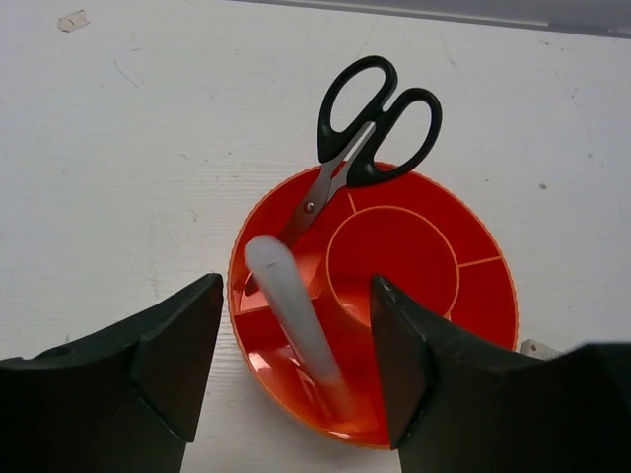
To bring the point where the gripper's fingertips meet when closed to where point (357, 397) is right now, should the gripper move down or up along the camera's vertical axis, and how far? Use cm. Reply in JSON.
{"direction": "down", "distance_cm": 6.2}

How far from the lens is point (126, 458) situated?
7.8cm

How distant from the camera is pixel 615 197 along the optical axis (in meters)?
0.362

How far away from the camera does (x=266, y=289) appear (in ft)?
0.521

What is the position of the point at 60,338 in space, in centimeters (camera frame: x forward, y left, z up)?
(25.3, 16.3, -6.5)

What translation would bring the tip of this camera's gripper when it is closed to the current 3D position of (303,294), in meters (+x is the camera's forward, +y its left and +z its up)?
(0.015, -0.003, -0.006)

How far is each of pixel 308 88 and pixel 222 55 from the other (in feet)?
0.295

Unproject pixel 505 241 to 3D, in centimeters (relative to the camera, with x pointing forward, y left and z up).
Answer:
(32.6, -16.7, -0.1)

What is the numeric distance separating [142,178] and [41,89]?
0.130 metres

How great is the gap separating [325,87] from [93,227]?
0.789 ft

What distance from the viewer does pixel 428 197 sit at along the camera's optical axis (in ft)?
0.758

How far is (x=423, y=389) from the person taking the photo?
79mm

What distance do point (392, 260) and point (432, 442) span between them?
0.151 m

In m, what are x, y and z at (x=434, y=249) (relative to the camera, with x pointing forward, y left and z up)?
(0.189, -0.062, -0.005)

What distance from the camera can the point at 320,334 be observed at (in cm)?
17.3

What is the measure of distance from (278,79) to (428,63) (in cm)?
16.2

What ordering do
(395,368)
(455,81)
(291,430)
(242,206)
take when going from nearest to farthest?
1. (395,368)
2. (291,430)
3. (242,206)
4. (455,81)

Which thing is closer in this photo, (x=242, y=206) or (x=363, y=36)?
(x=242, y=206)

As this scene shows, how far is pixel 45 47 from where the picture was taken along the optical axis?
1.150ft

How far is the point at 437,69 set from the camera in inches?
15.81

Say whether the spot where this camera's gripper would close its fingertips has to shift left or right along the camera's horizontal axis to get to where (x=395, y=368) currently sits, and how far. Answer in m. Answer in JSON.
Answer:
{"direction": "right", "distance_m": 0.029}

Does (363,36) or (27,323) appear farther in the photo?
(363,36)

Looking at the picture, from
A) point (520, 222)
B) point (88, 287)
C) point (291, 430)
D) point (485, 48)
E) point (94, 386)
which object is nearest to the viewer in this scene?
point (94, 386)

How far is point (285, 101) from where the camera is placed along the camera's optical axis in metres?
0.359

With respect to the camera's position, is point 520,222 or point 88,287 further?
point 520,222

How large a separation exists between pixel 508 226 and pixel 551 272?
51 mm

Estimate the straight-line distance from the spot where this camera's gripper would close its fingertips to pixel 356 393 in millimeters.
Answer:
81
